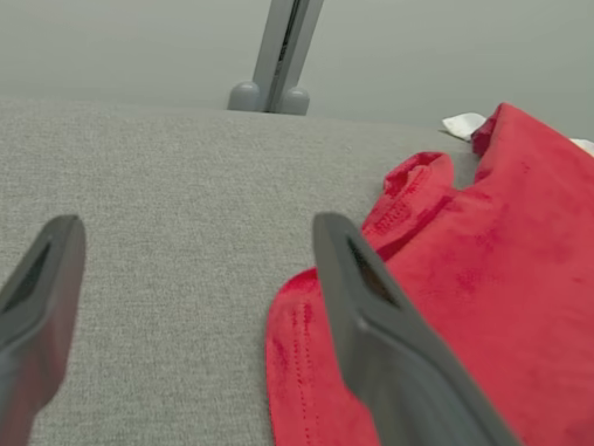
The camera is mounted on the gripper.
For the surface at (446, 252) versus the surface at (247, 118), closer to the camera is the surface at (446, 252).
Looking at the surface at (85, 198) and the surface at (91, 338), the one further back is the surface at (85, 198).
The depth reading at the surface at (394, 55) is 80 cm.
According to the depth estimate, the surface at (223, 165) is 35 cm from the camera.
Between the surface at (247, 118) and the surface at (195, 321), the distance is 23 cm.
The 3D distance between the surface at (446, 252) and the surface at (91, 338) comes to 16 cm.
